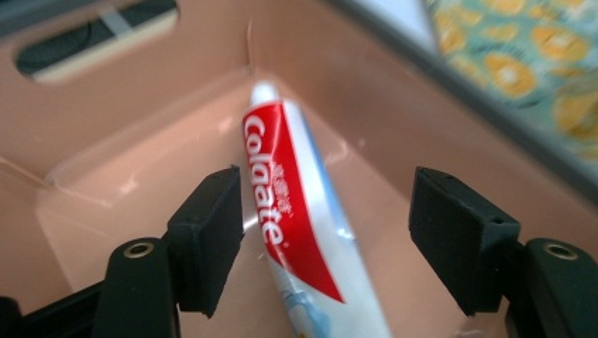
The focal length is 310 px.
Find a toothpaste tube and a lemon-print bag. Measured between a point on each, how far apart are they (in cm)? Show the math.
Toothpaste tube: pixel (316, 264), depth ≈ 13.1 cm
Lemon-print bag: pixel (518, 44), depth ≈ 24.1 cm
Gap in the image plane ≈ 21.7 cm
Depth gap = 24.1 - 13.1 = 11.0 cm
Total distance = √(gap in the image plane² + depth gap²) = √(21.7² + 11.0²) = 24.3 cm
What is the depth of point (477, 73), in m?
0.225
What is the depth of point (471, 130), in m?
0.127
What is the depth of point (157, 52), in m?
0.181
